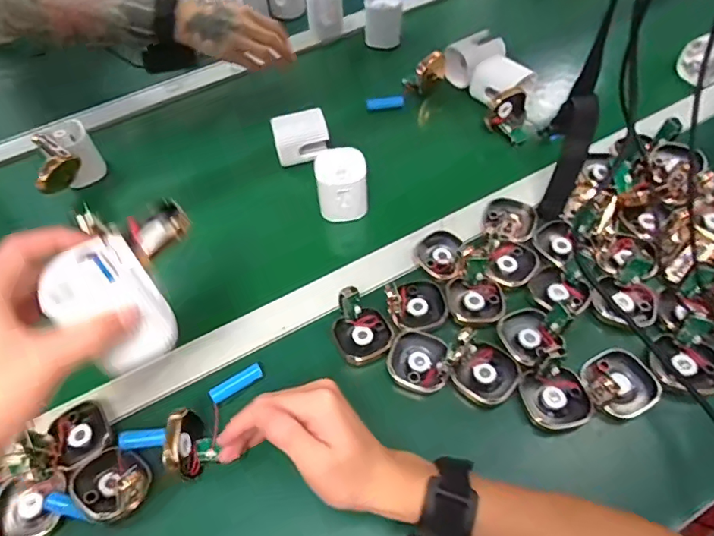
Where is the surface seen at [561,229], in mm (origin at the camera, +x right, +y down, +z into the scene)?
(217, -41, 532)

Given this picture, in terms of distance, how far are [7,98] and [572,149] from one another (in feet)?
2.934

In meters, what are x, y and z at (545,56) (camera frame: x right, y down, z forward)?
(0.346, -0.390, 0.920)

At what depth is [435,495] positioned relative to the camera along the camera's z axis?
33.2cm

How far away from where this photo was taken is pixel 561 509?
0.334 metres

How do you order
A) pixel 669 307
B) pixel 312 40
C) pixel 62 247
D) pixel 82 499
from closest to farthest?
1. pixel 62 247
2. pixel 82 499
3. pixel 669 307
4. pixel 312 40

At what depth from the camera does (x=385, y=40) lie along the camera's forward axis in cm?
78.1

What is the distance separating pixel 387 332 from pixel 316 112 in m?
0.293

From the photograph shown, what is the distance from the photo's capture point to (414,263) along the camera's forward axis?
20.27 inches

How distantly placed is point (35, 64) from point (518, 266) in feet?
2.840

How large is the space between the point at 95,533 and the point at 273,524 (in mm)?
153

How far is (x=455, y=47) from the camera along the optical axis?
2.236 ft

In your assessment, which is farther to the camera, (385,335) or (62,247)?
(385,335)

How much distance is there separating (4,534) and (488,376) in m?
0.419

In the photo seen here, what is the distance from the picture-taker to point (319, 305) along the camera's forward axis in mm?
498

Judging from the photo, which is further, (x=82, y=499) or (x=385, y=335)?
(x=385, y=335)

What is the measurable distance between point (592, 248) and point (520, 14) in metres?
0.625

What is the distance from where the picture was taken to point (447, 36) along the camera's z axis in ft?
3.330

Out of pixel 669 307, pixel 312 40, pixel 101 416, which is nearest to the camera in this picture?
pixel 101 416

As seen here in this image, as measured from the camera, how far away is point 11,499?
38.9 centimetres

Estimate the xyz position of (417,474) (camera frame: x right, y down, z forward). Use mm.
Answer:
(42, 144, 344)

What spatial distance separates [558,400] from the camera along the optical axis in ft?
1.405

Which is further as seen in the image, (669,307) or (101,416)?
(669,307)
